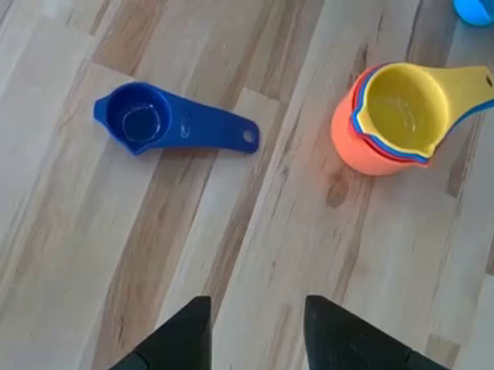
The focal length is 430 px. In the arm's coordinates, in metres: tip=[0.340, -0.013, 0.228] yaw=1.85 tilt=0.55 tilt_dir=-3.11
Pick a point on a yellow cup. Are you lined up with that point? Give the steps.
Yellow cup: pixel (417, 102)
Where the gripper would land: (192, 320)
Error right in the image: about 0.172 m
Error up in the image: about 0.169 m
Image right, in the arm's axes = (cos(yaw), sin(yaw)) = (cos(1.85), sin(1.85)) = (-0.276, 0.961)
Image up, in the arm's axes = (-sin(yaw), cos(yaw)) = (-0.961, -0.276)
Move = error right * image right + error up * image up = 0.172 * (-0.276, 0.961) + 0.169 * (-0.961, -0.276) = (-0.210, 0.119) m
Goal = tip + move = (0.340, -0.013) + (-0.210, 0.119) = (0.130, 0.106) m
Distance to move = sqrt((-0.210)^2 + 0.119^2) = 0.241 m
Lined up (within 0.02 m)? 0.241 >= 0.02, so no
